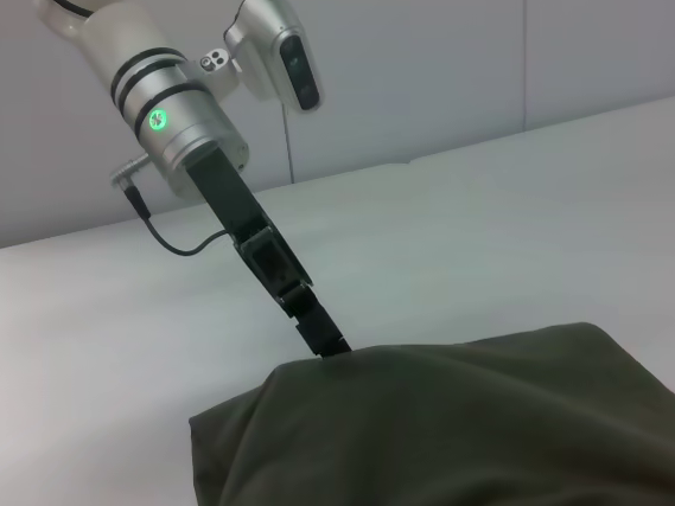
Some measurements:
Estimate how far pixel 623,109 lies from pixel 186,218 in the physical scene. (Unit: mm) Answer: 726 millimetres.
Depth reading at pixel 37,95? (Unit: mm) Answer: 822 millimetres.
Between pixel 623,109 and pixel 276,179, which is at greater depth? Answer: Pixel 623,109.
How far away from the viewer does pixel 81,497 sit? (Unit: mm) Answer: 397 millimetres.
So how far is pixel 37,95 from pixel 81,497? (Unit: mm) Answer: 564 millimetres.
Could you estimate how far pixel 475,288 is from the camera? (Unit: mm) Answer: 586 millimetres.
